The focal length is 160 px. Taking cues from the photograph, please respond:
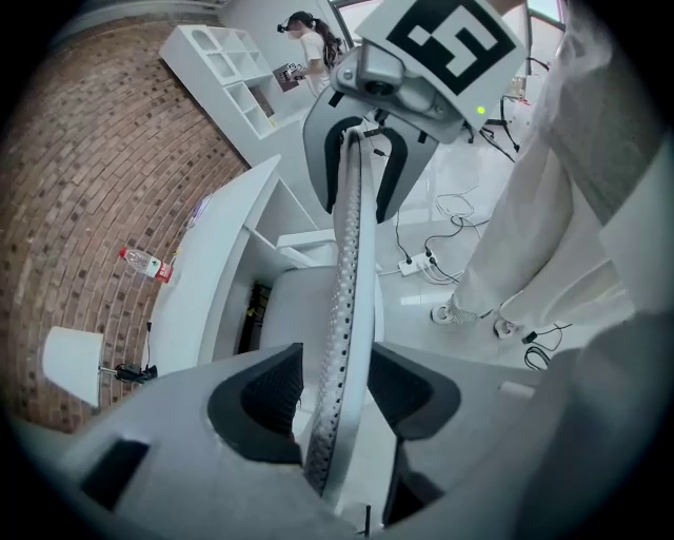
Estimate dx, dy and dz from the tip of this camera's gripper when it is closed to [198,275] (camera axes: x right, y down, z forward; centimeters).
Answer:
(-42.3, -2.4, 27.9)

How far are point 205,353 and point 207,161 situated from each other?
4.234 ft

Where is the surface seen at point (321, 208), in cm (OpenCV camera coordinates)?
(-14.6, -55.9, 148.3)

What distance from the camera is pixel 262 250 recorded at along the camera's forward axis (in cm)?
62.1

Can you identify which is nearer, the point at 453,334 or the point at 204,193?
the point at 453,334

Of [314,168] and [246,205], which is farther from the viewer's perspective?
[246,205]

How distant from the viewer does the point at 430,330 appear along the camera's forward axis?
2.362 feet

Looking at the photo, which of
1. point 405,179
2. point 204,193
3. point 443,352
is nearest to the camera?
point 405,179

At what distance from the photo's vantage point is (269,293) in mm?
1153

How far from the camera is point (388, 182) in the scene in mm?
135

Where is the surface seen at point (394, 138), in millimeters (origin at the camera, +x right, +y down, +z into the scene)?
(49, -108, 109)

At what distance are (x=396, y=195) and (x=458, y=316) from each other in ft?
2.660

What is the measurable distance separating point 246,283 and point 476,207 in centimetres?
167.7

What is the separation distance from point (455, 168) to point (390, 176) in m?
1.645

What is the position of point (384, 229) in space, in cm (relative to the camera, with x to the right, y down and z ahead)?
(34.6, -26.4, 110.3)

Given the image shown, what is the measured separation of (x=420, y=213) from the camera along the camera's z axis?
105.1 cm

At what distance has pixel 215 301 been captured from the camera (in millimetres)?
339

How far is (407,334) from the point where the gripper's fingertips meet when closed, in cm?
80.1

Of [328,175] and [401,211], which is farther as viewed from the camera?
[401,211]

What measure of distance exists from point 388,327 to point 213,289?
2.640 ft

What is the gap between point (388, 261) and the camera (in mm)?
984

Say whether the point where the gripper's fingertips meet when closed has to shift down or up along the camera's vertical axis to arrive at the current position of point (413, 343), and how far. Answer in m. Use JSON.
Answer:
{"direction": "down", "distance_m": 0.344}

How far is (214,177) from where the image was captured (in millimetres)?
924

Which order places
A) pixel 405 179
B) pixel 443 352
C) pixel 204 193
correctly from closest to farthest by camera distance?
pixel 405 179
pixel 443 352
pixel 204 193

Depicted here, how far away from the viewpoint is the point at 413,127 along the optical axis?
0.301 feet

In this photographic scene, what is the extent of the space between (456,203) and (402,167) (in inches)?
49.57

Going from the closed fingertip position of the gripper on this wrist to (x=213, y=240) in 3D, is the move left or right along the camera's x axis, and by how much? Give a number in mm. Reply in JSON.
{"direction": "left", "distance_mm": 418}
